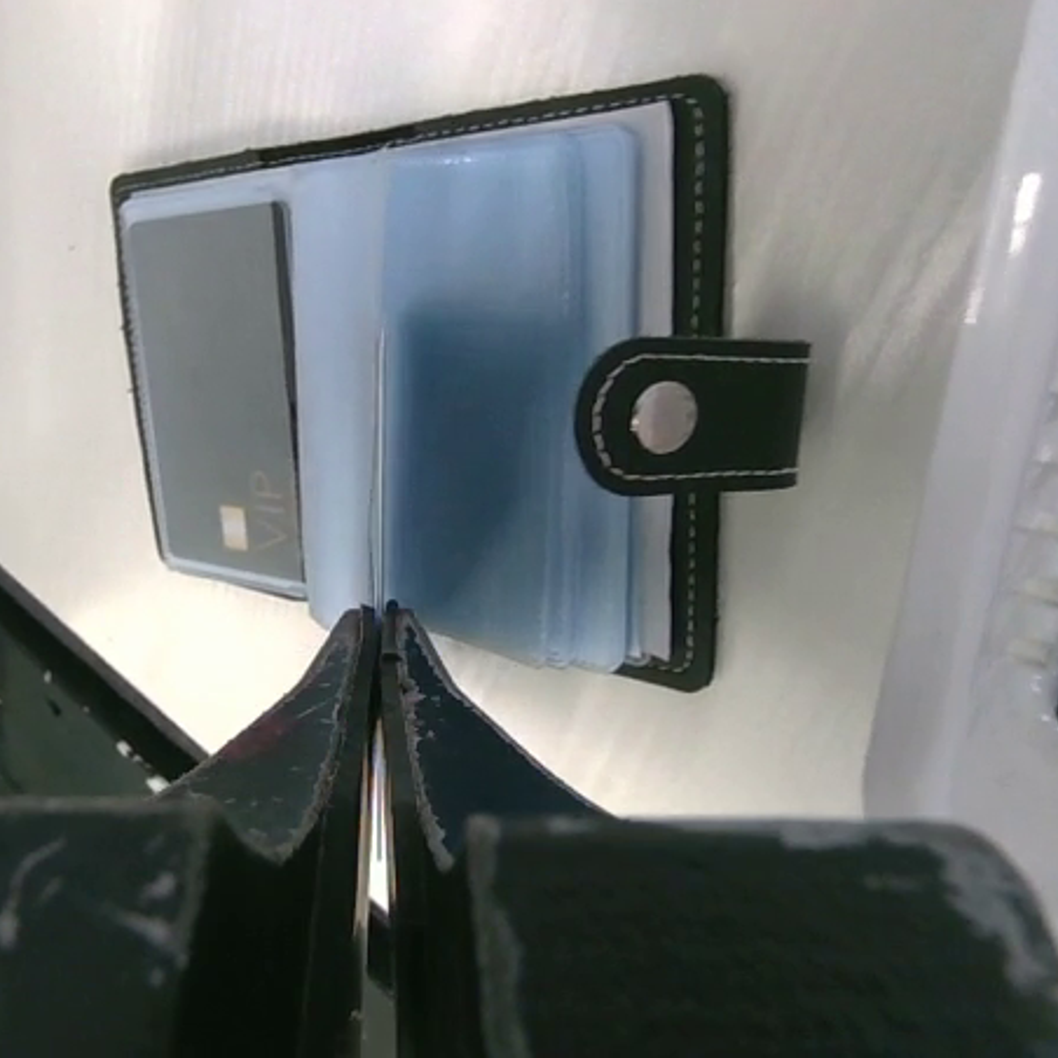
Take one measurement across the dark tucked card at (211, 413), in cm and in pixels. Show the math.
Physical size ≈ 8.9 cm
Endpoints: (202, 214), (220, 576)
Size in the image = √((220 - 202)² + (576 - 214)²) = 362 px
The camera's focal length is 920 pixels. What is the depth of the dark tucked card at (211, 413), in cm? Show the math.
Depth = focal length · physical size / size in the image = 920 · 8.9 / 362 = 22.6 cm
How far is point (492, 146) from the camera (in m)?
0.162
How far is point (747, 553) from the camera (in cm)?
15.5
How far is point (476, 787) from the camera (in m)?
0.079
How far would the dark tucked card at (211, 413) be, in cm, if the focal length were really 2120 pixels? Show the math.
Depth = focal length · physical size / size in the image = 2120 · 8.9 / 362 = 52.1 cm
